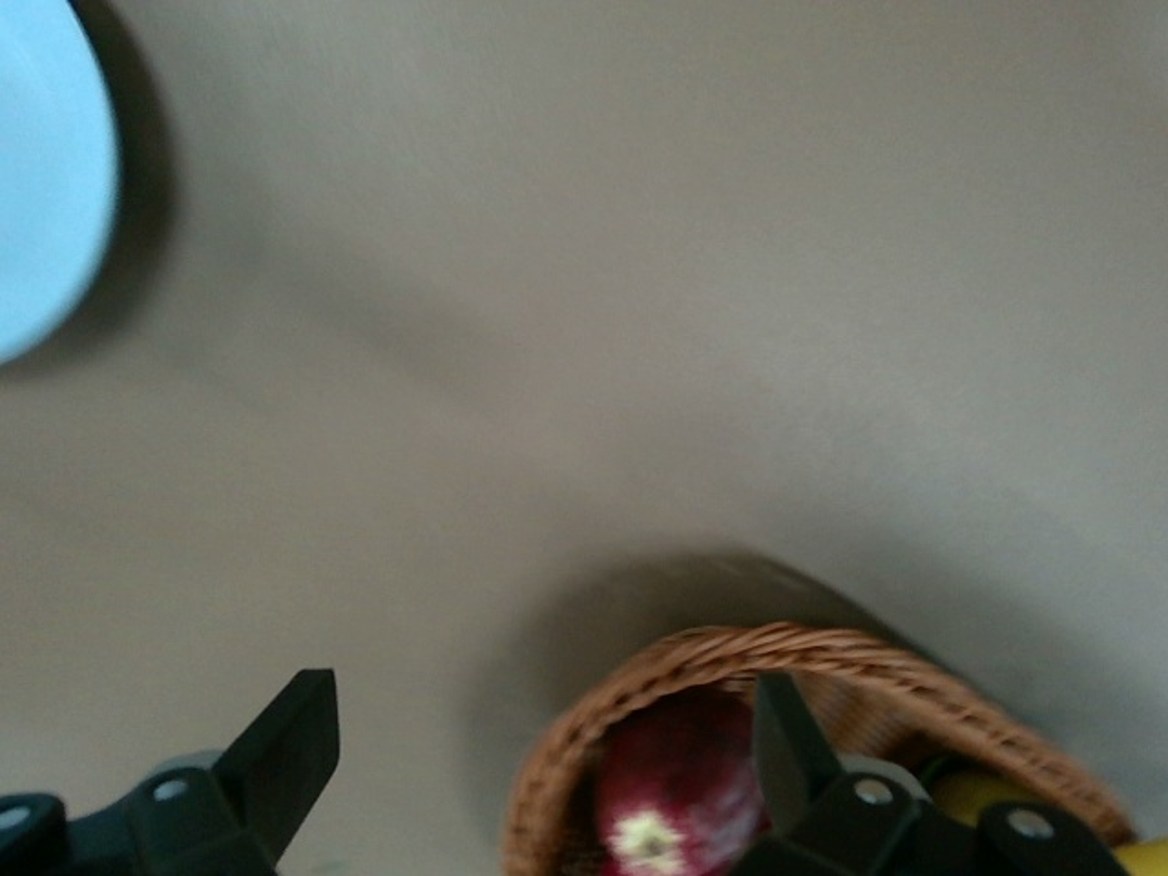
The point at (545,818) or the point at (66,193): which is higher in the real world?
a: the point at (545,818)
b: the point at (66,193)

a

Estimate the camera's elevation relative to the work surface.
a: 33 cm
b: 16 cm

a

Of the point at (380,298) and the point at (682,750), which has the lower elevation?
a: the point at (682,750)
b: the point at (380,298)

b

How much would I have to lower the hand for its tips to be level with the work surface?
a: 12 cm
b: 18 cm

b

